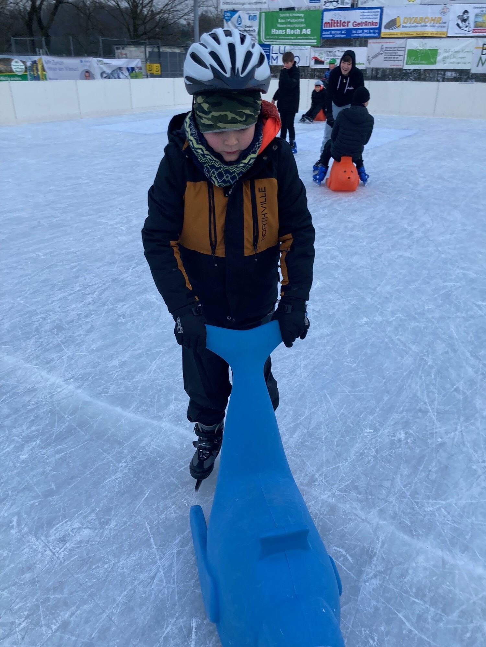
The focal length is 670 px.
Input: What does the boy in winter jacket at [226, 225] measure across in m? Use a full sentence.
Output: The width of the boy in winter jacket at [226, 225] is 0.45 m.
Input: I'm curious how wide the white bicycle helmet is. [m] Use a full sentence.
Output: The white bicycle helmet measures 0.21 m across.
Input: Report the point-to-point distance between the black glove at [291, 319] and the black and orange jacket at [229, 231]. [m] Use a full sentence.
Output: Measured in 3D, the distance from the black glove at [291, 319] to the black and orange jacket at [229, 231] is 0.29 m.
Input: width of the black ice skate at [205, 451] in m? Use a full sentence.
Output: The physical width of the black ice skate at [205, 451] comes out to 0.09 m.
Input: Tell me the distance between the camera and the black and orange jacket at [229, 231]. [m] Use a full sentence.
Output: Along the camera's viewing axis, the black and orange jacket at [229, 231] is 1.79 m out.
Input: Let's figure out how wide the black and orange jacket at [229, 231] is. [m] Use a full sentence.
Output: The black and orange jacket at [229, 231] is roughly 0.47 m across.
Input: width of the black glove at [291, 319] in m? Use a full sentence.
Output: The black glove at [291, 319] is approximately 0.09 m in width.
Input: Work out how far the white bicycle helmet is from the camera's viewpoint. [m] Use a full sentence.
Output: The distance from the camera to the white bicycle helmet is 1.63 m.
